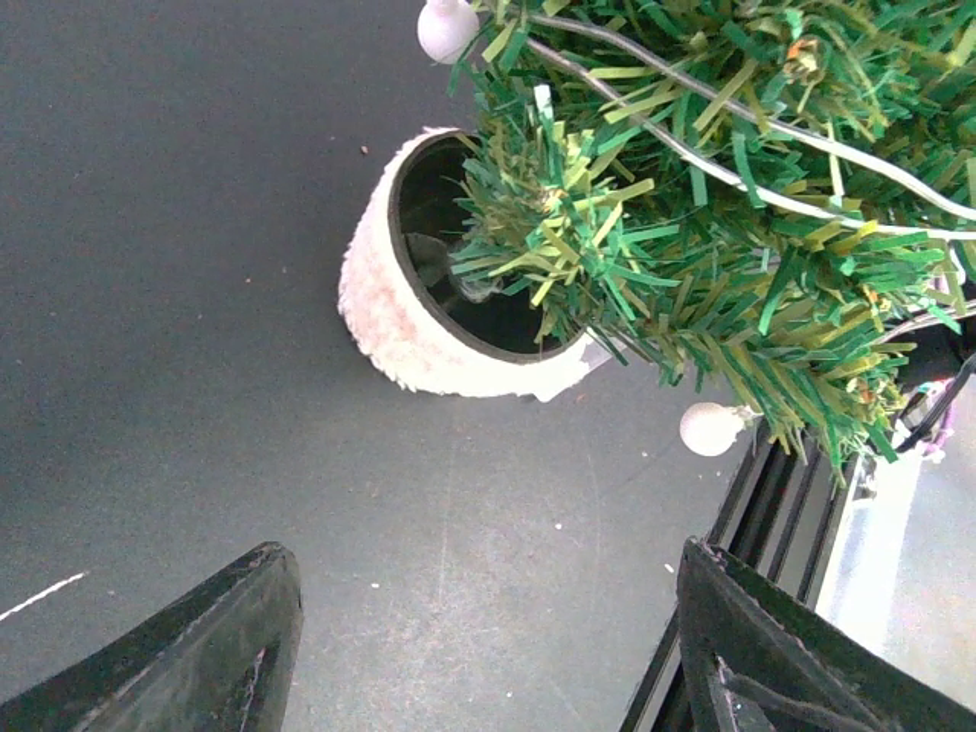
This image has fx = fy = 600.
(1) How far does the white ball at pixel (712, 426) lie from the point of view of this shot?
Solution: 17.0 cm
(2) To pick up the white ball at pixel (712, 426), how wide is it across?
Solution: 1.6 cm
